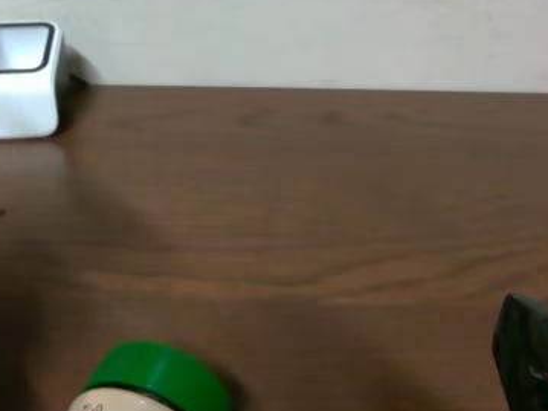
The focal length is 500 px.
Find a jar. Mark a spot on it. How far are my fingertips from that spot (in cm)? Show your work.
Where the fingertips would meet: at (238, 339), depth ≈ 9.5 cm
Jar: at (154, 393), depth ≈ 19.5 cm
Ahead = object depth - fingertip depth = 19.5 - 9.5 = 10.0 cm
Right of the fingertips ≈ -3.3 cm
Down from the fingertips ≈ 5.9 cm
Straight-line distance = √(ahead² + right² + down²) = √(10.0² + (-3.3)² + 5.9²) = 12.1 cm
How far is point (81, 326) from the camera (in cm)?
30.3
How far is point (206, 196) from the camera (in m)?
0.421
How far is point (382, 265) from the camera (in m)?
0.350
